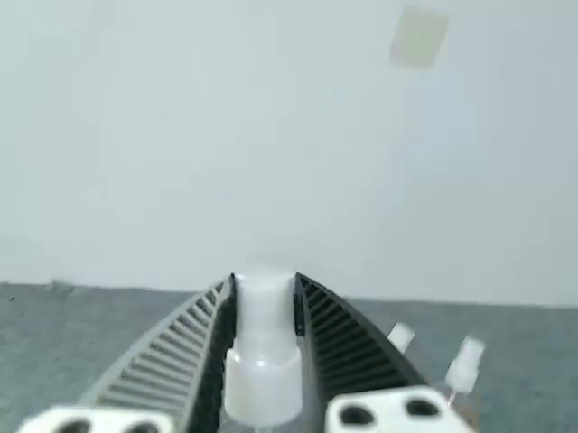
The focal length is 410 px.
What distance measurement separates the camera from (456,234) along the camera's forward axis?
572mm

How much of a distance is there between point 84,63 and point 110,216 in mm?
185

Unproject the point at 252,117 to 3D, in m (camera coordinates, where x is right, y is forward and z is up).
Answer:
(-0.041, 0.472, 0.119)

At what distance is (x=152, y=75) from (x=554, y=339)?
59.8 cm

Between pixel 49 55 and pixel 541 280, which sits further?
pixel 541 280

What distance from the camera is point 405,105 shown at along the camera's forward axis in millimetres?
477

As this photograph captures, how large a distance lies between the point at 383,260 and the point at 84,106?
1.393 feet

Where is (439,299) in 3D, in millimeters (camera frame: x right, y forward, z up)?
(232, 627, -122)

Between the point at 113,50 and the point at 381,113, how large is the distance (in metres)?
0.30

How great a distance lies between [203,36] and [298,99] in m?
0.12

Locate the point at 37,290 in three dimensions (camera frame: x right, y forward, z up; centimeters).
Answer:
(-30.7, 50.1, -8.6)

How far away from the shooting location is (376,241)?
1.861 feet

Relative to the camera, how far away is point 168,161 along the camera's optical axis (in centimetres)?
49.2

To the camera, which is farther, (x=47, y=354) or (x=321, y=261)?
(x=321, y=261)

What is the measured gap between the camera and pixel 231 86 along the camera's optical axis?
45.2 cm

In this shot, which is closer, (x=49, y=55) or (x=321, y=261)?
(x=49, y=55)

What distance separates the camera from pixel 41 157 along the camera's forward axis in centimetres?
47.8

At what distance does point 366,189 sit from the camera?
52.8 centimetres

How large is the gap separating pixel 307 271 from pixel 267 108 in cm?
24.1

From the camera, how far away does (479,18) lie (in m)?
0.43

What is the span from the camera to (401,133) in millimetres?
494
